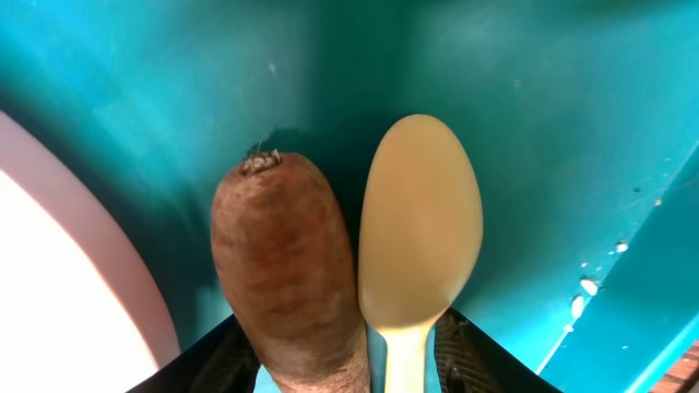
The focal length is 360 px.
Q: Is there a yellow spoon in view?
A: Yes.
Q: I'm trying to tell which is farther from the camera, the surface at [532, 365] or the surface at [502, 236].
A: The surface at [532, 365].
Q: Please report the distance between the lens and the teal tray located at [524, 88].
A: 7 cm.
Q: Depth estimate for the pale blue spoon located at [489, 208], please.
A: The camera can't see the pale blue spoon from here.
